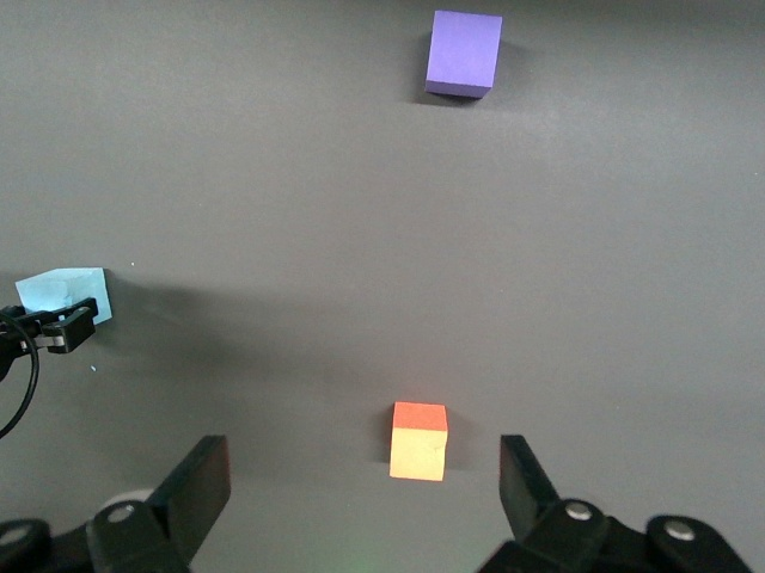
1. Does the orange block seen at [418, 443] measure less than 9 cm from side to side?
Yes
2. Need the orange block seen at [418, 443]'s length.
8.4 cm
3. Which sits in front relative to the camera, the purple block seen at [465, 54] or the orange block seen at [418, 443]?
The purple block
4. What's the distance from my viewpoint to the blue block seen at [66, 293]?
49.2 cm
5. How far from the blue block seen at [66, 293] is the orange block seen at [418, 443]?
41.4 cm
